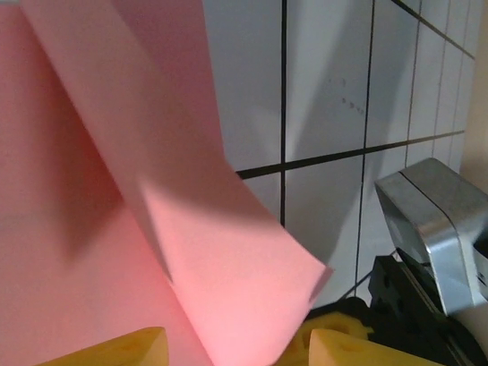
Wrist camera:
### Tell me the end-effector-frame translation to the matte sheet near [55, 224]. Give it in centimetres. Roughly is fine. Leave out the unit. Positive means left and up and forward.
5, 3, 1

